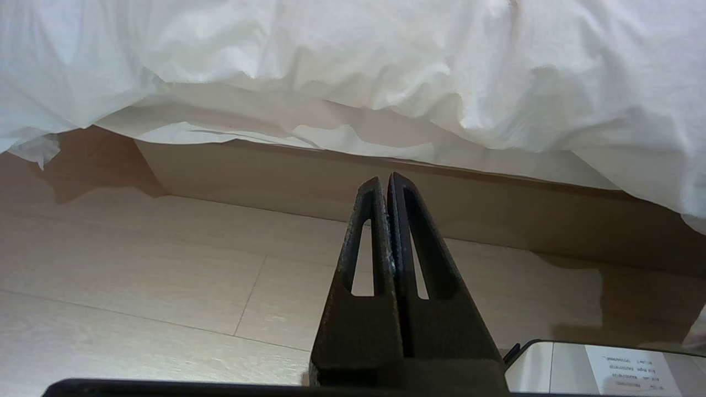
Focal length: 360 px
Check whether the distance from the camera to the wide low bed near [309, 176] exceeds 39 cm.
yes

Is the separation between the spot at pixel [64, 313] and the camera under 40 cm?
no

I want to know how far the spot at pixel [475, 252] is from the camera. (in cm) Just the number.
86.2

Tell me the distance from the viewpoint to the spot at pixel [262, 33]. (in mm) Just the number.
454

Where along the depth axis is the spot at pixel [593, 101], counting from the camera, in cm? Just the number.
40.4

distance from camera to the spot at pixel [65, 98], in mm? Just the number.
532

